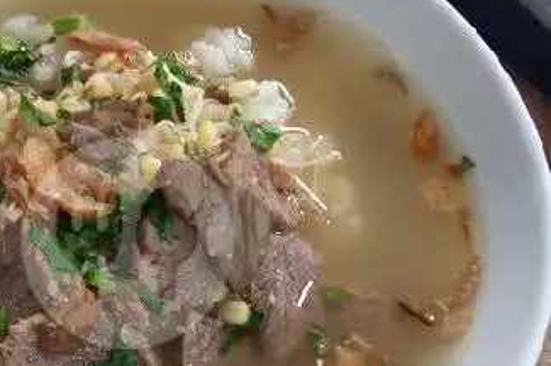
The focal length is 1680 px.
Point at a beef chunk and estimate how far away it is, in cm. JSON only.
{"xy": [229, 205], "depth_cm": 38.5}
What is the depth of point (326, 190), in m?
0.418
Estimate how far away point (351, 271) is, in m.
0.409
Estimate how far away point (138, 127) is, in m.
0.400
